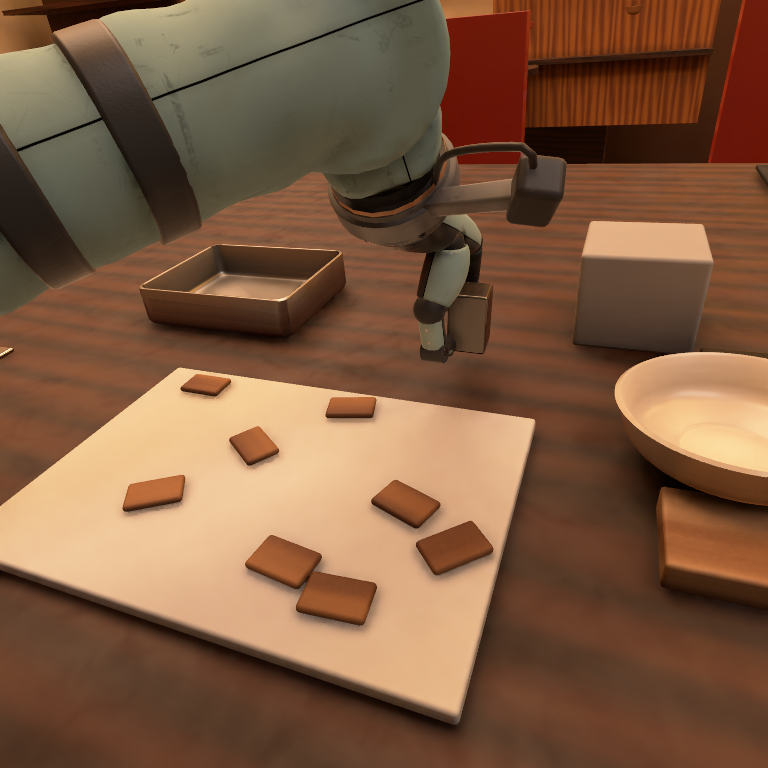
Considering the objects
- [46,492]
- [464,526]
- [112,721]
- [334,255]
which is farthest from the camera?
[334,255]

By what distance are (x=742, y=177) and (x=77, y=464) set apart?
0.87 metres

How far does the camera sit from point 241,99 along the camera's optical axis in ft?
0.59

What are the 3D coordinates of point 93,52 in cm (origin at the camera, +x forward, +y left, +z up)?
(16.4, 8.4, 9.6)

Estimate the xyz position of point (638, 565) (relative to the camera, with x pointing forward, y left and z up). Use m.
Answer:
(0.251, -0.112, -0.080)

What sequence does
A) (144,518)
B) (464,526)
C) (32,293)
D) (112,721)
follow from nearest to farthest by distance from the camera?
(32,293), (112,721), (464,526), (144,518)

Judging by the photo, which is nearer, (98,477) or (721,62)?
(98,477)

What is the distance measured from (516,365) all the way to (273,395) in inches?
6.71

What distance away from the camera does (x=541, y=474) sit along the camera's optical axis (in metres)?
0.30

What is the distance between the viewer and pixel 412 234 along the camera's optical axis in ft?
0.90

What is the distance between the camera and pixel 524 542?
267mm

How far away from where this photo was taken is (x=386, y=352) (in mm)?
434

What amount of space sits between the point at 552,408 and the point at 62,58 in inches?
11.67

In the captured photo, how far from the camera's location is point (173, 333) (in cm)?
49.3

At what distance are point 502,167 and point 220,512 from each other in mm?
829

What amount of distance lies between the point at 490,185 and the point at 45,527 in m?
0.27

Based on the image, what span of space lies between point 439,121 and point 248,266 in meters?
0.38

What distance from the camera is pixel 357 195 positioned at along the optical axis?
0.848 ft

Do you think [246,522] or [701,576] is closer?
[701,576]

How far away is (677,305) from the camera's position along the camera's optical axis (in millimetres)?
378

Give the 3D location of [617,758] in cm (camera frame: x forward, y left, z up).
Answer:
(18.7, -7.7, -12.3)

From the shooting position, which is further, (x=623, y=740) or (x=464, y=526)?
(x=464, y=526)

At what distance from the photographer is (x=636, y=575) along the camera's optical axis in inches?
9.71
